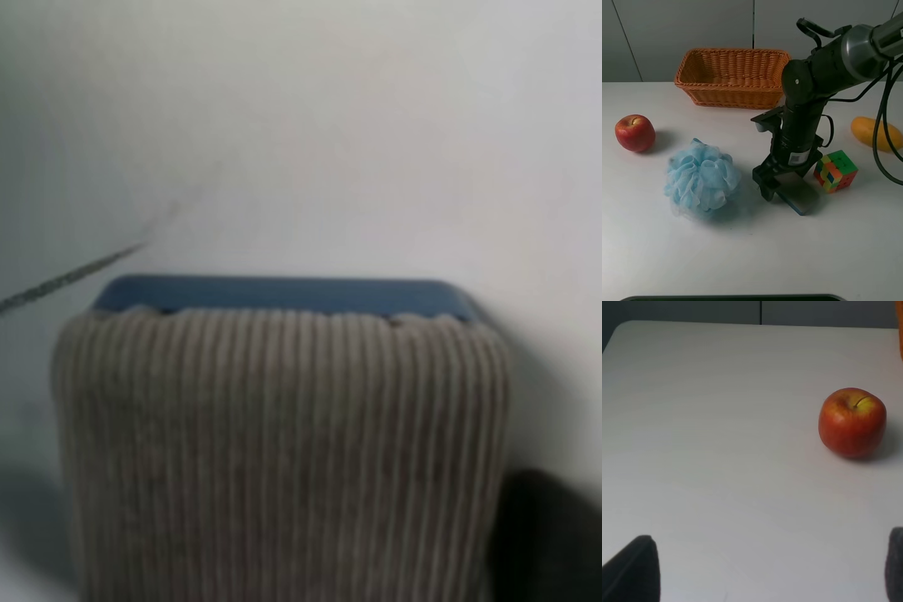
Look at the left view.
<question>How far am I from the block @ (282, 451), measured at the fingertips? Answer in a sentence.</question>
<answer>Right now, the block @ (282, 451) is 0.03 metres from the gripper tips.</answer>
